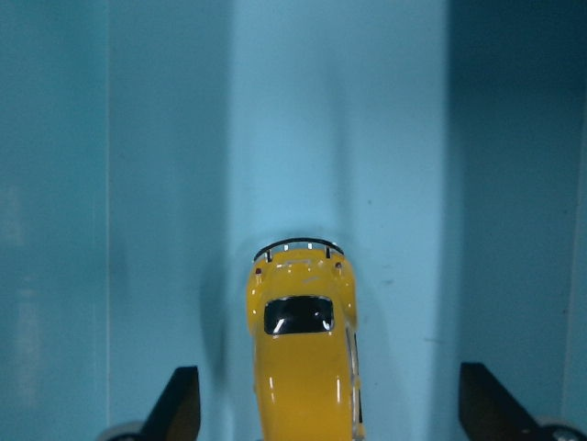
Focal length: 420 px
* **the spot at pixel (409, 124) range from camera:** 19.1 cm
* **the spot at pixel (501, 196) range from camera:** 19.1 cm
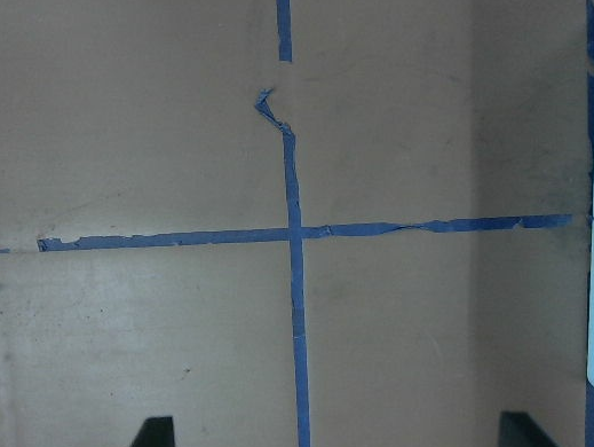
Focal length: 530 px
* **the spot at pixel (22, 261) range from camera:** 43.4 cm
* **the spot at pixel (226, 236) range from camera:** 42.8 cm
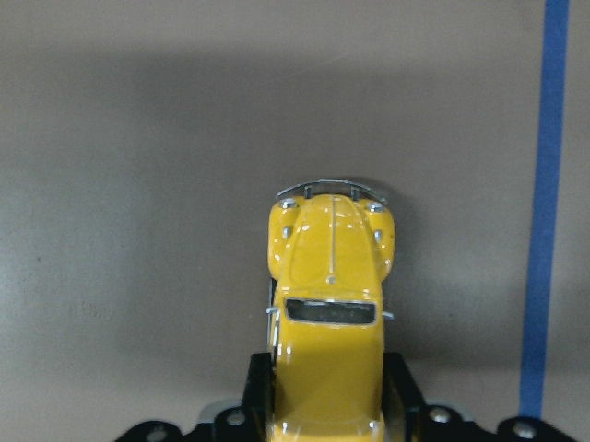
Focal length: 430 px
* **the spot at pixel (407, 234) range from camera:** 18.1 cm
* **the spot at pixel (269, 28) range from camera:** 17.9 cm
